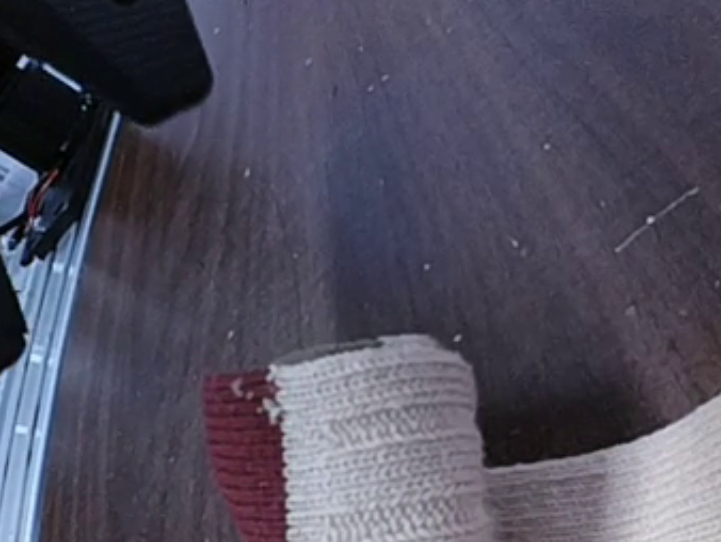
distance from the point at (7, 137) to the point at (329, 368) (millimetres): 419
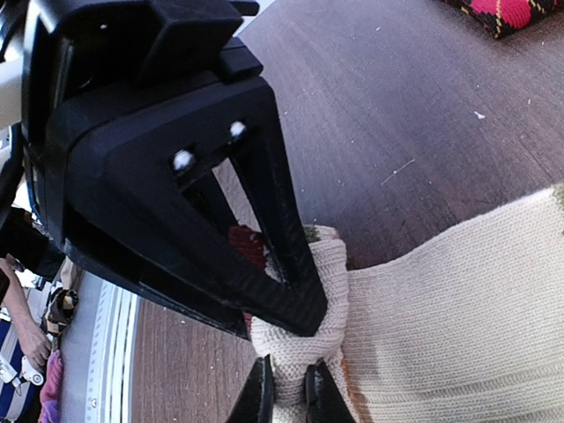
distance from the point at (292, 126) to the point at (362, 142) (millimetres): 62
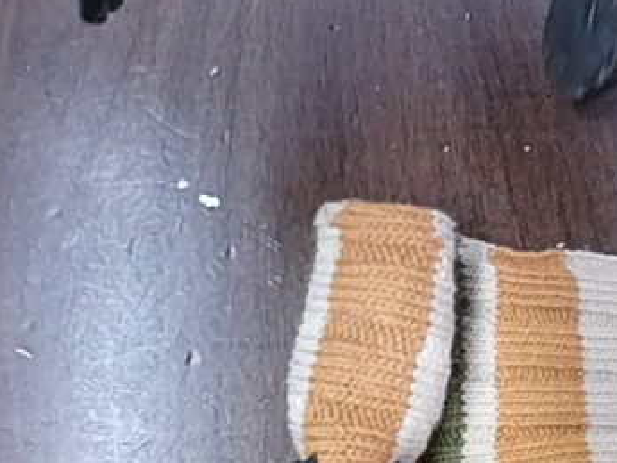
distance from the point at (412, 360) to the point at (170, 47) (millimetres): 94
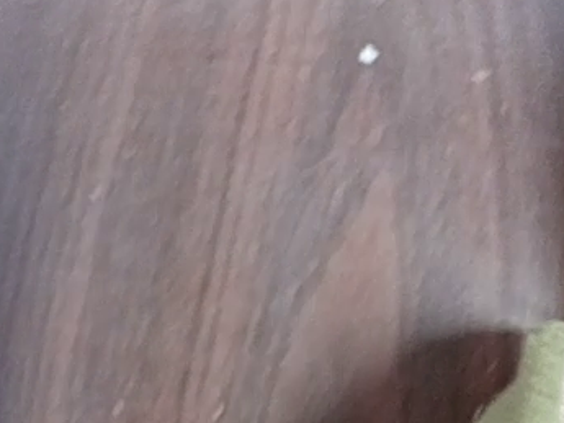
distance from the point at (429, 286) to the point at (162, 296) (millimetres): 52
